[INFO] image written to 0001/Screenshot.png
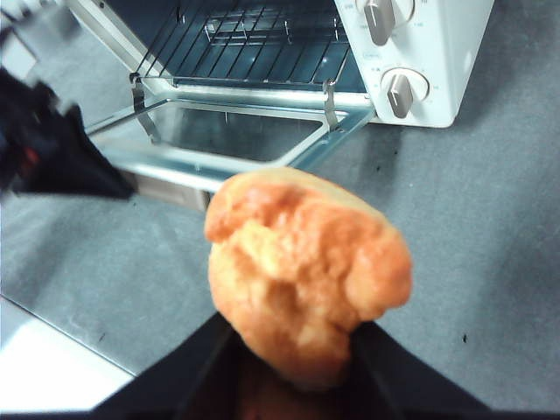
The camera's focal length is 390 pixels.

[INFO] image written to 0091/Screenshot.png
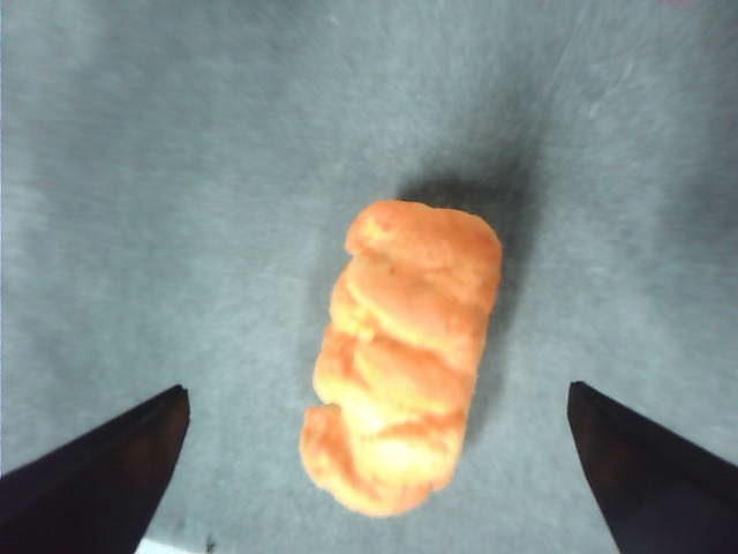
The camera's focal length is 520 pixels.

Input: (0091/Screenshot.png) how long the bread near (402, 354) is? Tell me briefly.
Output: It comes to about 9.9 cm.
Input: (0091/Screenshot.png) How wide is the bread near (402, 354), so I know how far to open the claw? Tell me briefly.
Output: Around 5.3 cm, I'd say.
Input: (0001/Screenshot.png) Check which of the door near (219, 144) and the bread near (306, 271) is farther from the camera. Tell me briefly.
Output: Probably the door.
